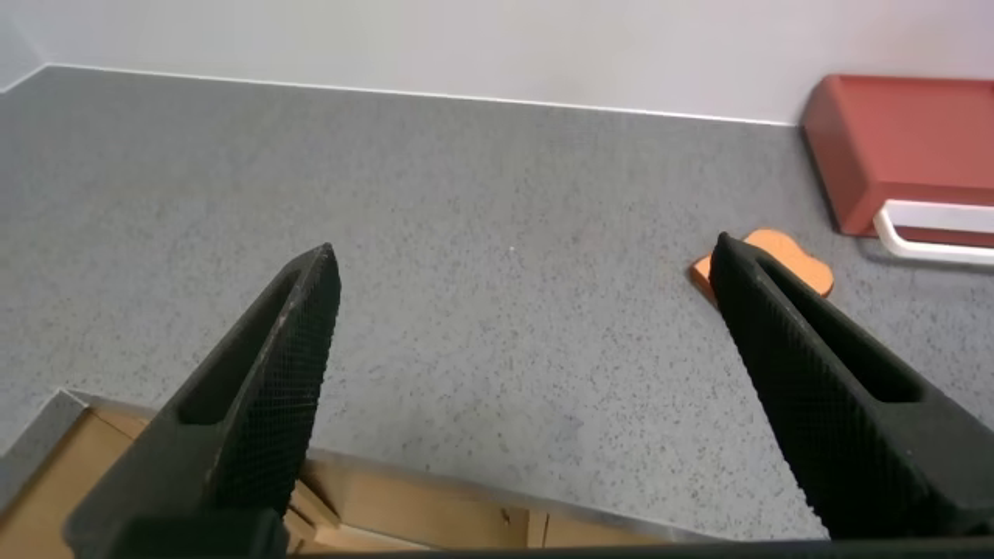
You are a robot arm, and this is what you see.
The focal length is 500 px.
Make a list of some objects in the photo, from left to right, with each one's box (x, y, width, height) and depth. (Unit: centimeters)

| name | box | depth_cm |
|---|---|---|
| orange wooden block | [690, 228, 144, 75] | 49.0 |
| red box | [801, 75, 193, 172] | 53.9 |

